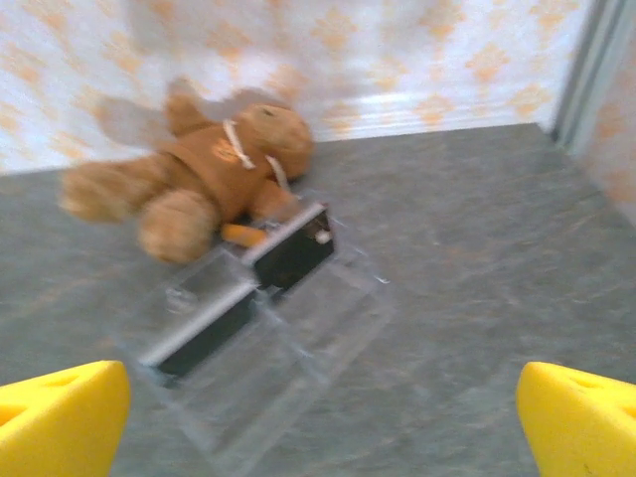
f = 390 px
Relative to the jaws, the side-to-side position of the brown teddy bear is 13 cm left.
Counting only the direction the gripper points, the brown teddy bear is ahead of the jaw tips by 33 cm.
